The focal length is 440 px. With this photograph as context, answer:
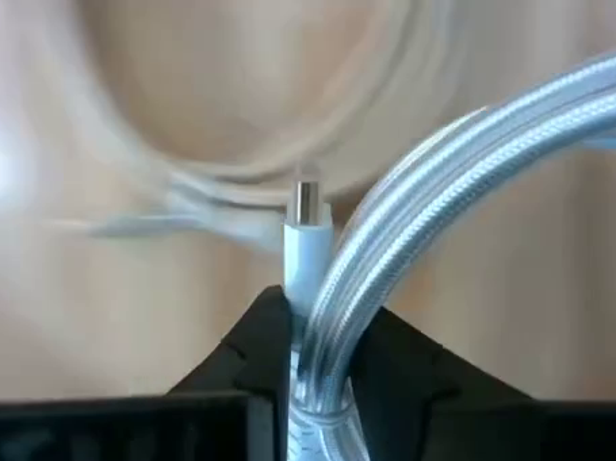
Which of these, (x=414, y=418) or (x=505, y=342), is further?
(x=505, y=342)

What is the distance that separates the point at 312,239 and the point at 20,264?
0.570 feet

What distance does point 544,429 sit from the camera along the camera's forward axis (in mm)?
36

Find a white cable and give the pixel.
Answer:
[442, 189]

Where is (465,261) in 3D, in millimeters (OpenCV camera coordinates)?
(61, 12, 174)

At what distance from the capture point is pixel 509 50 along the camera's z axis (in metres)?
0.161

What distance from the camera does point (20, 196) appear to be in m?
0.198

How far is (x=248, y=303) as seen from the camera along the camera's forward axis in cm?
19.0

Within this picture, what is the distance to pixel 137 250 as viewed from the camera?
0.194m

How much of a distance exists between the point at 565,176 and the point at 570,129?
0.099 metres

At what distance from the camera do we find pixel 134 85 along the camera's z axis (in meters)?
0.183

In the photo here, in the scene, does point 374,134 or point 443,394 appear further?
point 374,134

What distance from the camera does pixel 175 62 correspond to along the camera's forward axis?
0.179 meters

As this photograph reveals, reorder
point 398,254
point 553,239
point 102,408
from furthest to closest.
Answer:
point 553,239 > point 398,254 > point 102,408

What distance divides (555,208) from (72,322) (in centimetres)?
21.5

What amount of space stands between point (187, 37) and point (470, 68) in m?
0.111

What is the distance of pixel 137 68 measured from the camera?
18.2cm

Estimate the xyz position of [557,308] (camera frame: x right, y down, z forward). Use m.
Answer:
(0.095, 0.030, 0.172)
